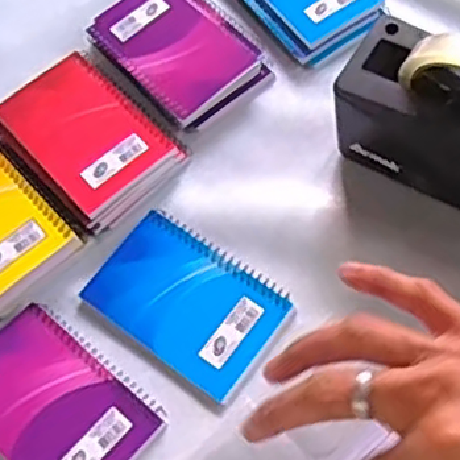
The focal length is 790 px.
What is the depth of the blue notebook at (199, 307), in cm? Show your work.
Opposite edges: (115, 249), (259, 356)
True size ≈ 12.5 cm
Size in the image = √((259 − 115)² + (356 − 249)²) = 179 px
Depth = focal length × true size ÷ size in the image = 790 × 12.5 ÷ 179 = 55.2 cm
